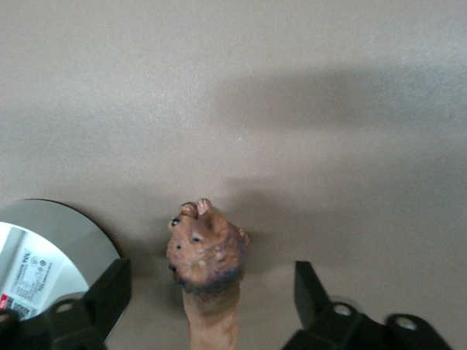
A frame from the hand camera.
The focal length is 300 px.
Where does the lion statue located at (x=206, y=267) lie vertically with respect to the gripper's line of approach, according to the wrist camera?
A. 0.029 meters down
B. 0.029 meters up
B.
